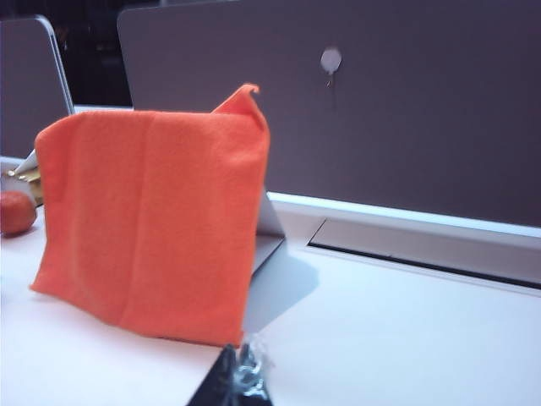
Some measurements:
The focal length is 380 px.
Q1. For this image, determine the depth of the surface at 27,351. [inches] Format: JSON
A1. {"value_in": 16.0}

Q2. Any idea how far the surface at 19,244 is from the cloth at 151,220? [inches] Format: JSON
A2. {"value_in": 13.7}

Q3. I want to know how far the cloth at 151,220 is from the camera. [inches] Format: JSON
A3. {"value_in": 16.7}

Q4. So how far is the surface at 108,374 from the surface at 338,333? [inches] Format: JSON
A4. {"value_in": 9.2}

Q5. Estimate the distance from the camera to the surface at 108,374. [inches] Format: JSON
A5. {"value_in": 14.7}

